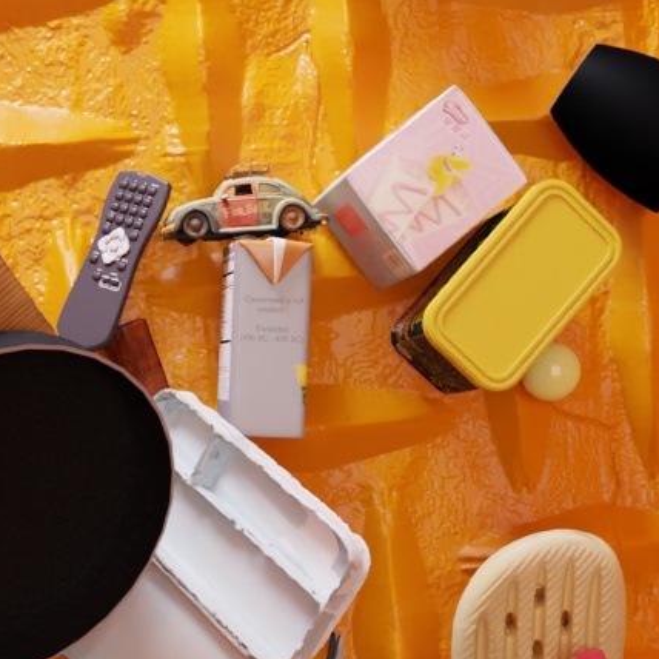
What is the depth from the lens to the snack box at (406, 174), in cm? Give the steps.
Opposite edges: (348, 255), (496, 134)
Physical size parallel to the image plane ≈ 12.4 cm
Size in the image = √((496 - 348)² + (255 - 134)²) = 191 px
Focal length ≈ 1410 px
Depth = focal length · physical size / size in the image = 1410 · 12.4 / 191 = 91.5 cm
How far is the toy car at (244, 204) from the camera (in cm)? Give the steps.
Opposite edges: (163, 228), (325, 216)
Physical size parallel to the image plane ≈ 10.6 cm
Size in the image = √((325 - 163)² + (228 - 216)²) = 162 px
Depth = focal length · physical size / size in the image = 1410 · 10.6 / 162 = 92.3 cm
